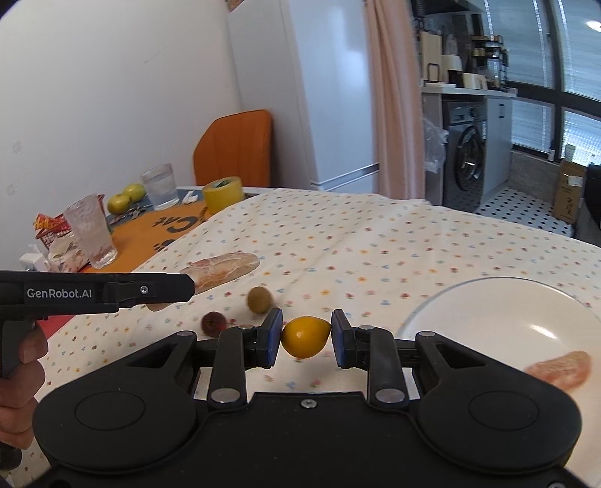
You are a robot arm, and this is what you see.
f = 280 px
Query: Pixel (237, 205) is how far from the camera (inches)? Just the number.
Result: 19.4
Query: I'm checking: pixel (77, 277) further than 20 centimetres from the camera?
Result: No.
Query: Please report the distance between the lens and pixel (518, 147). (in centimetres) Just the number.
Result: 192.0
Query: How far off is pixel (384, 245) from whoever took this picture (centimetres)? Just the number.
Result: 34.8
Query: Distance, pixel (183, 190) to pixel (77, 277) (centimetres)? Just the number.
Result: 68.5
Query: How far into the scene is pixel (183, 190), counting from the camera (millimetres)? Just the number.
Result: 711
